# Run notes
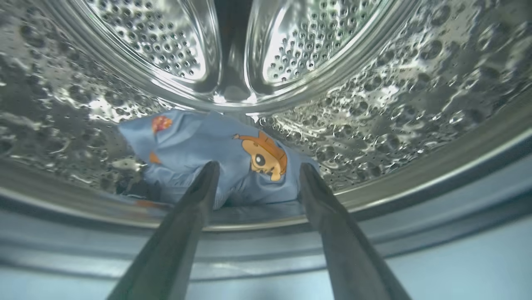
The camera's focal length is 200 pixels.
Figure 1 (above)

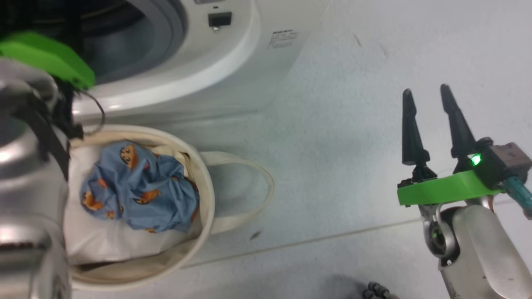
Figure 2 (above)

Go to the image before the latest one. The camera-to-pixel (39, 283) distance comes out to 4.0 in.
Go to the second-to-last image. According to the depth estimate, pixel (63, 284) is 4.2 in from the camera.
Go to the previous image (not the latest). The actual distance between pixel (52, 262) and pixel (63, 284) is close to 0.5 in.
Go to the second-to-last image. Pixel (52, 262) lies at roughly 4.2 in from the camera.
